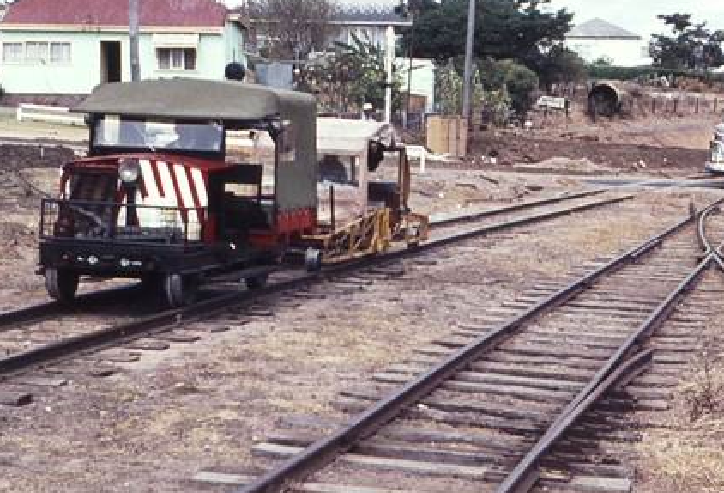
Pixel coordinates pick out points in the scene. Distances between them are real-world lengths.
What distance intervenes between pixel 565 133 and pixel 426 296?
53444mm

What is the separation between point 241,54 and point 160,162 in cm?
4903

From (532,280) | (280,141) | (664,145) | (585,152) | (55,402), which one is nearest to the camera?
(55,402)

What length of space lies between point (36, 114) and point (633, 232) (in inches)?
1005

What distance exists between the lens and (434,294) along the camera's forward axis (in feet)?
54.3

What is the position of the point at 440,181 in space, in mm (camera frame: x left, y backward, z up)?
(-2197, -38089, 1832)

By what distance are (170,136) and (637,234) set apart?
47.5 ft

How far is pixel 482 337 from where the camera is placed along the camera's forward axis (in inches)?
496

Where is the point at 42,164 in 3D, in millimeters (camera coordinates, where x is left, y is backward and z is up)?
(6875, -29630, 1770)

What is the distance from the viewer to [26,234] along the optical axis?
20692 millimetres

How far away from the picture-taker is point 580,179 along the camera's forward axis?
48.7 m

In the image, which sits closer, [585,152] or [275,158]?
[275,158]

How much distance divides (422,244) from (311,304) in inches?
264

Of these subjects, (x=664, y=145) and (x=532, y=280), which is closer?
(x=532, y=280)

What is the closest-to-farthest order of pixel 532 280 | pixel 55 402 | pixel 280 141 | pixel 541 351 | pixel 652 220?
pixel 55 402, pixel 541 351, pixel 280 141, pixel 532 280, pixel 652 220

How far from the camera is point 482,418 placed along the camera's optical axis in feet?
31.3

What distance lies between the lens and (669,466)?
8366mm

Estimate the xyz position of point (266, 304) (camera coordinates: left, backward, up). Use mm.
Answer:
(1065, -15301, -655)

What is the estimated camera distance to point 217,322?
45.7 ft

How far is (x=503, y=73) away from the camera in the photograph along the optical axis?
72457mm

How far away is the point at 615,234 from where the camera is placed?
2682 cm

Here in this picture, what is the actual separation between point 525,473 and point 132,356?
16.3 ft

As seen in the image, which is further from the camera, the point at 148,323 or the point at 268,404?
the point at 148,323
